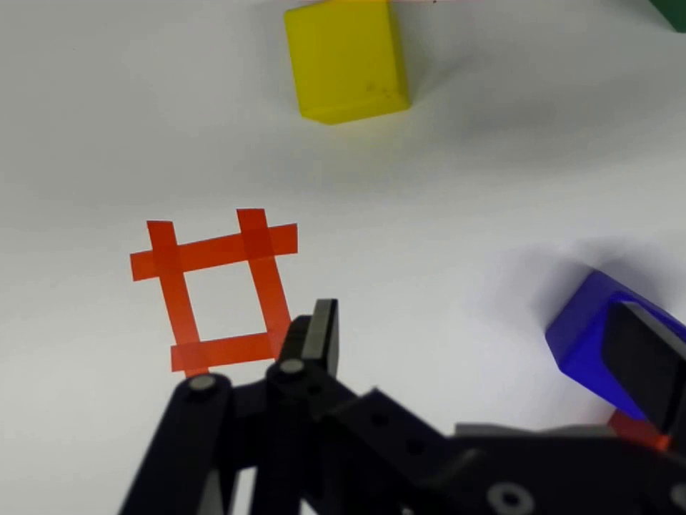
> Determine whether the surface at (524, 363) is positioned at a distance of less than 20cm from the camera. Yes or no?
no
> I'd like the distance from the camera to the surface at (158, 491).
7.8cm
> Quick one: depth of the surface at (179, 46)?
30.1cm
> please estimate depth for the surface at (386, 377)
30.8cm
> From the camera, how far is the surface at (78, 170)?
33.4cm
